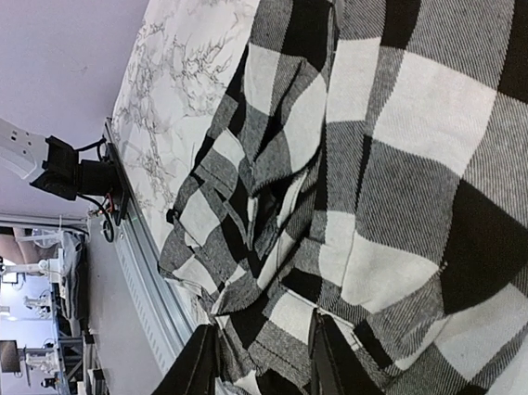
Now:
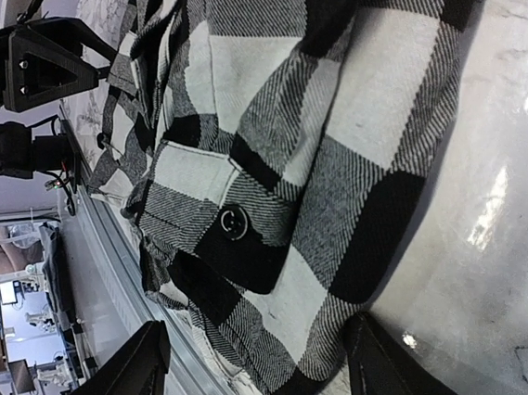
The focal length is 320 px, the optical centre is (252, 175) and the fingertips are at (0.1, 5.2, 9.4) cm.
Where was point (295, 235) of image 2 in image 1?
[388, 392]
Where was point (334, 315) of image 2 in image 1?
out of view
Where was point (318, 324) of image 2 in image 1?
out of view
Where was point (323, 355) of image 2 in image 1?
out of view
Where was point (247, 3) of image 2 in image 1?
[397, 217]
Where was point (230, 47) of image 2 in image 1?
[374, 251]
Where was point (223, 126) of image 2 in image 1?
[344, 297]
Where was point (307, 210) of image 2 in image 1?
[404, 382]
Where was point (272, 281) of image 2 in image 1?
out of view
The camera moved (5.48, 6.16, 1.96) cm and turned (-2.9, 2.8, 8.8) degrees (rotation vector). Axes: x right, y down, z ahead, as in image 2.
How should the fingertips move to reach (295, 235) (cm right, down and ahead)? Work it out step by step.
Same point in image 1: (388, 392)
Lens distortion: too large to triangulate
Depth: about 9.9 cm
Right of the camera = (x - centre x) * depth / focal length = (295 - 252) * 9.9 / 320 = 1.3 cm
Down from the camera = (y - centre y) * depth / focal length = (235 - 175) * 9.9 / 320 = 1.9 cm
From the fingertips = (right, down, depth) - fingertips = (1.3, 1.9, 9.9) - (0.1, 5.2, 9.4) = (1.2, -3.3, 0.5) cm
Between the fingers? no
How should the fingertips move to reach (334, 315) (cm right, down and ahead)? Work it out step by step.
Same point in image 1: out of view, so can't triangulate
Depth: about 8.7 cm
Right of the camera: about 2.5 cm
Down from the camera: about 4.2 cm
From the fingertips = (right, down, depth) - fingertips = (2.5, 4.2, 8.7) - (0.1, 5.2, 9.4) = (2.4, -1.0, -0.7) cm
Between the fingers? maybe
